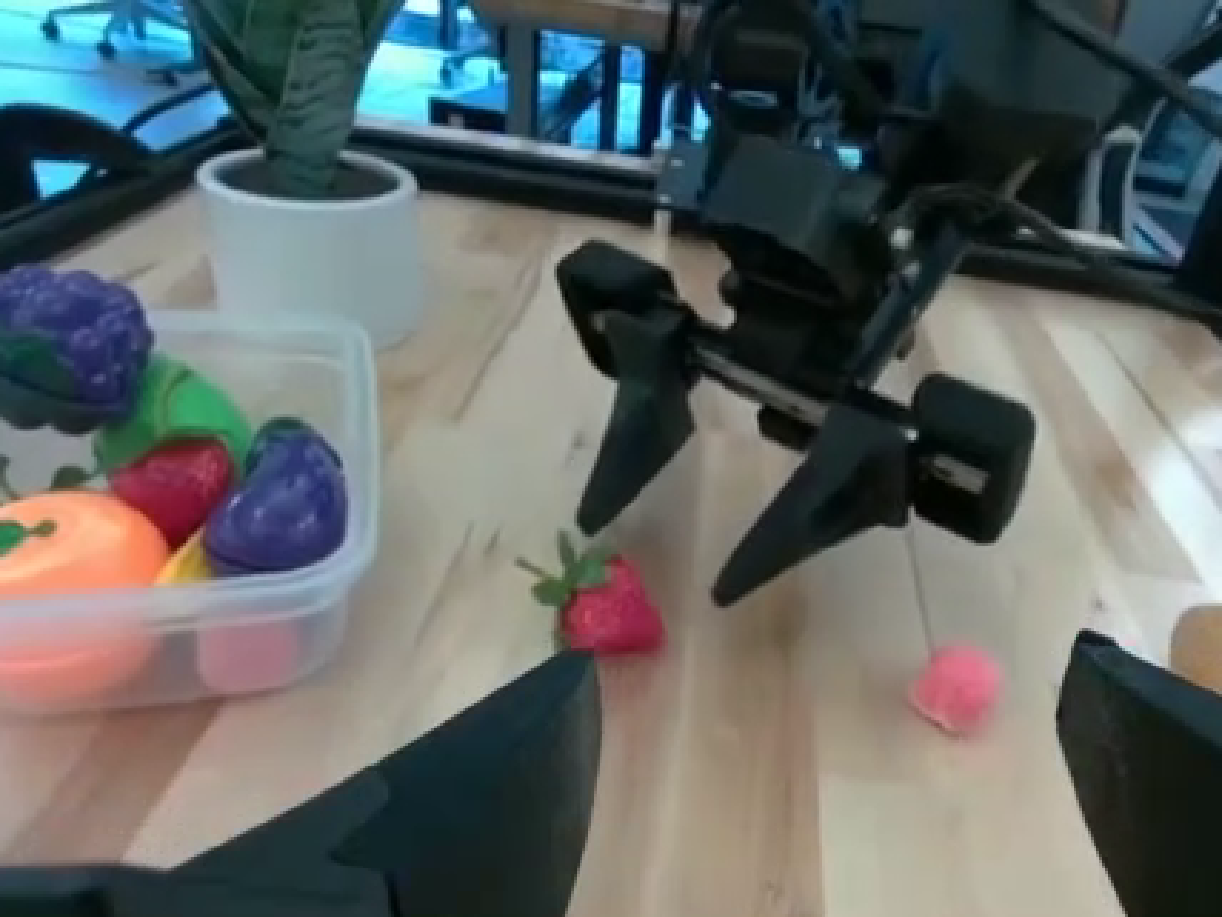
nearer of the tupperware at 226,638 and the small pink ball-shaped toy at 963,681 ... tupperware
the small pink ball-shaped toy at 963,681 width (real) (inches) ... 1.0
the red strawberry at 612,627 distance from lens (inches) ... 11.7
